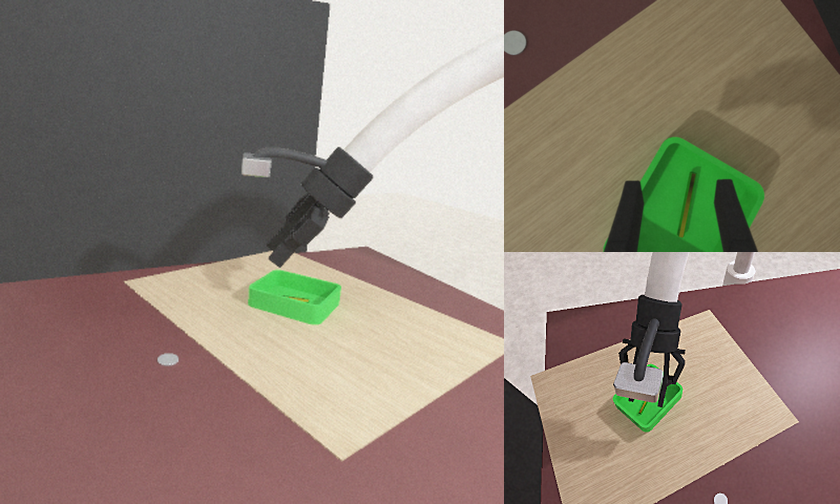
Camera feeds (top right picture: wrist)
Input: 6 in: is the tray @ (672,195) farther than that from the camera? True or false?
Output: true
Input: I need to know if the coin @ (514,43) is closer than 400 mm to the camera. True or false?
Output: true
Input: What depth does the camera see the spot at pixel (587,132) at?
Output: 20.6 cm
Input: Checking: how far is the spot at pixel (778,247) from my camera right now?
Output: 20.7 cm
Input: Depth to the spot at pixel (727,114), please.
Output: 21.3 cm
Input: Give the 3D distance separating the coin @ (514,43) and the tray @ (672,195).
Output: 23.1 cm
